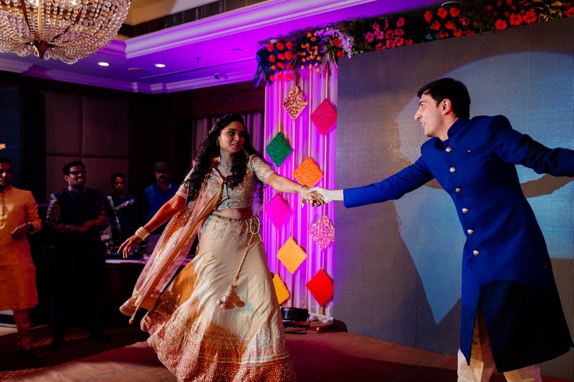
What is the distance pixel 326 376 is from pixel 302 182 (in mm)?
2174

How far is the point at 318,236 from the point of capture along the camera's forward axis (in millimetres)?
5176

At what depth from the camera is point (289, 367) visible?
295 centimetres

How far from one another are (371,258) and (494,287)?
248 centimetres

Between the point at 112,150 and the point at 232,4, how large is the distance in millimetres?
3601

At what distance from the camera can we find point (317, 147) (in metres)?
5.25

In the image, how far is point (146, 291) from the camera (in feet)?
10.4

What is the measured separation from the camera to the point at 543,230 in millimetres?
3758

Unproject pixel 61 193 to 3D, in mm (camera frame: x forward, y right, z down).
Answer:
(4809, -2131, 20)

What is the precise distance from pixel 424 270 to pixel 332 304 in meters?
1.14

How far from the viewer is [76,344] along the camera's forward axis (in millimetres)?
4750

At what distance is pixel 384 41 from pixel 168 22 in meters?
2.52

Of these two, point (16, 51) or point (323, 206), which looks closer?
point (16, 51)

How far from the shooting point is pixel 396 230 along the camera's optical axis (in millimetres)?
4523

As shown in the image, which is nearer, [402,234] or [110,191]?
[402,234]

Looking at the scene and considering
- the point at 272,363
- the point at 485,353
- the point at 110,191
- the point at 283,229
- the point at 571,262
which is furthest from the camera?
the point at 110,191

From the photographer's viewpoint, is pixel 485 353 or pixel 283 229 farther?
pixel 283 229

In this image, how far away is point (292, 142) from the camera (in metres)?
5.42

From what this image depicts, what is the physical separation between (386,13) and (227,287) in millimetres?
2959

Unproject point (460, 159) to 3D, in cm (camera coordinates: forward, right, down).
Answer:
(234, 80, -15)

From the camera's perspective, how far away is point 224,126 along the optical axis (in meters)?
3.31

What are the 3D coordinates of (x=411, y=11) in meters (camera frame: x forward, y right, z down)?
(4.53, 1.11, -1.60)

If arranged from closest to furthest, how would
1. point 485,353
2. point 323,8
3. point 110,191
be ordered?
point 485,353
point 323,8
point 110,191
